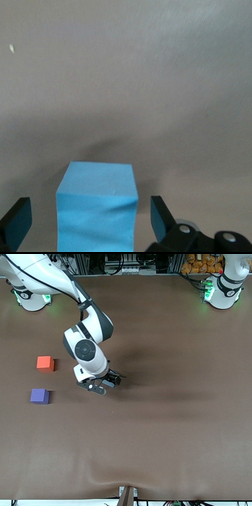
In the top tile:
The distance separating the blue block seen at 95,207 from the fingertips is 29 mm.
